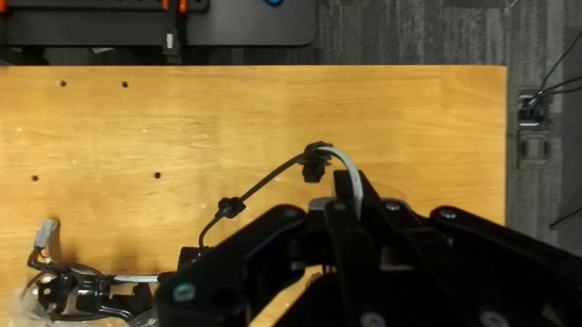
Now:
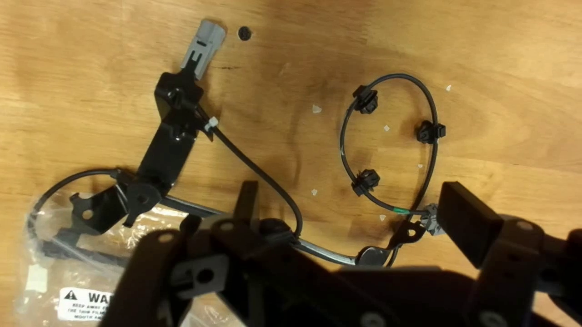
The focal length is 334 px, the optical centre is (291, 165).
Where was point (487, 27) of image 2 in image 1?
[295, 145]
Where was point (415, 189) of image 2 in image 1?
hidden
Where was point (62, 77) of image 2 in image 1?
[79, 216]
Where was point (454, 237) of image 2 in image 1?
on the gripper
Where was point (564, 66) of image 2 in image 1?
[351, 154]
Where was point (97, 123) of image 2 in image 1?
[97, 236]
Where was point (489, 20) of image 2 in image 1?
[294, 141]
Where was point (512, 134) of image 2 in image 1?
hidden
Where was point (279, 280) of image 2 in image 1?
on the gripper
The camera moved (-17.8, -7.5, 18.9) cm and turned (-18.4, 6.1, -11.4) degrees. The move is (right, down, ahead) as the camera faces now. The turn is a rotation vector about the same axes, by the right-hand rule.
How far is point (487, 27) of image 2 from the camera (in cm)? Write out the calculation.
In image 1: (295, 145)
Lens distortion: small
Corrected for the turn = (295, 145) rotated by (18.4, -6.1, 11.4) degrees = (274, 29)
Shift in x = 274 − 487 = -213 px
Pixels from centre = 274 − 291 = -17 px
Depth = (focal length × move right − pixels from centre × move ahead) ÷ shift = (334 × (-17.8) − (-17) × 18.9) ÷ (-213) = (-5945.2 − (-321.3)) ÷ (-213) = -5623.9 ÷ (-213) = 26.4 cm
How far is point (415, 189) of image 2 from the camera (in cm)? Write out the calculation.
In image 1: hidden, so can't triangulate
Depth by eye ≈ 30.4 cm
